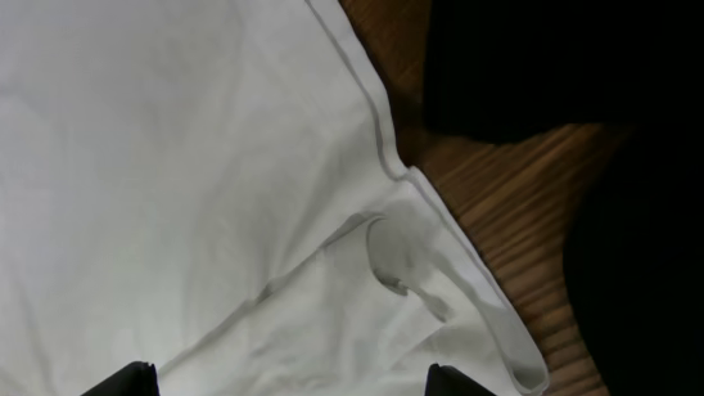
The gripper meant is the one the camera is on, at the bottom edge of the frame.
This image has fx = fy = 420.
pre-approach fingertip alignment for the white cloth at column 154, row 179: 75 millimeters to the left, then 2 millimeters up
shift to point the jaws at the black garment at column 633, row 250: 113 millimeters to the right, then 9 millimeters up
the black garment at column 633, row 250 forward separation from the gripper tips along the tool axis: 50 millimeters
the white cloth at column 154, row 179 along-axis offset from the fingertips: 144 millimeters
